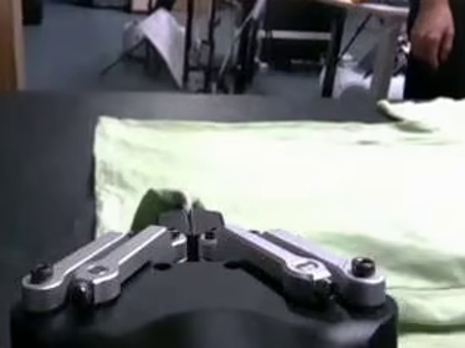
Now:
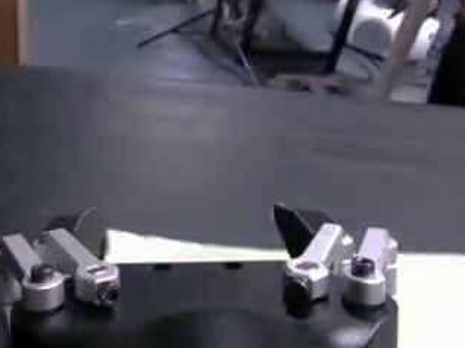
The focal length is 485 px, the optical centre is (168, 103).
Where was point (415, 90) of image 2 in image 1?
hidden
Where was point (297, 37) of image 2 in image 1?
hidden
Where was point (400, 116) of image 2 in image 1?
[335, 105]
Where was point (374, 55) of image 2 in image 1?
hidden
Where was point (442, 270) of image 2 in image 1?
[353, 182]
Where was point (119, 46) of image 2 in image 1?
hidden
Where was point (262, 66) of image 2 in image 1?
hidden
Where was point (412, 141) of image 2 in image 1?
[343, 118]
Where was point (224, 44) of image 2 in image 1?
hidden
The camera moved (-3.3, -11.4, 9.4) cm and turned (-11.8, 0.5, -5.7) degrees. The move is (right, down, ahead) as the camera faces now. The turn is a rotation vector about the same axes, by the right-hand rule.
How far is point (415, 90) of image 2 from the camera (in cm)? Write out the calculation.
Match in image 1: hidden, so can't triangulate
Estimated depth ≈ 253.5 cm
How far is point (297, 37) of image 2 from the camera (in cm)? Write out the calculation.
Match in image 1: hidden, so can't triangulate
Estimated depth ≈ 288.8 cm
